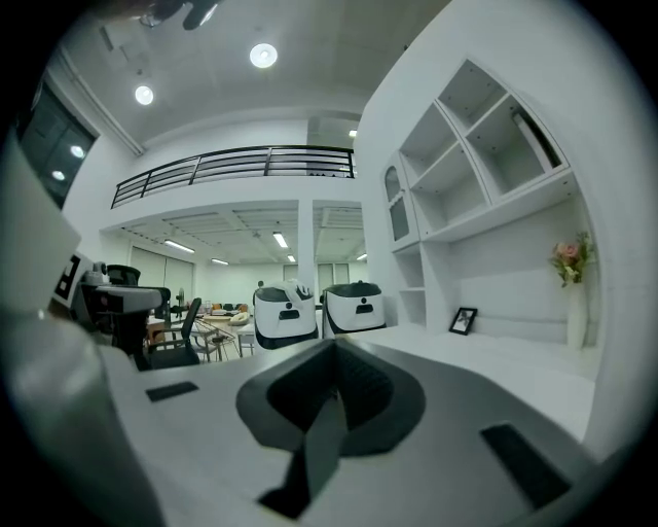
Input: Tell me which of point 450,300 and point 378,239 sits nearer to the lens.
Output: point 450,300
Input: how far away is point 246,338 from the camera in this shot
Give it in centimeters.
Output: 185
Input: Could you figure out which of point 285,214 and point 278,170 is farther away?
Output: point 285,214
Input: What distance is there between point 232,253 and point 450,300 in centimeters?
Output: 670
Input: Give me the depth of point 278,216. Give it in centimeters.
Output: 317
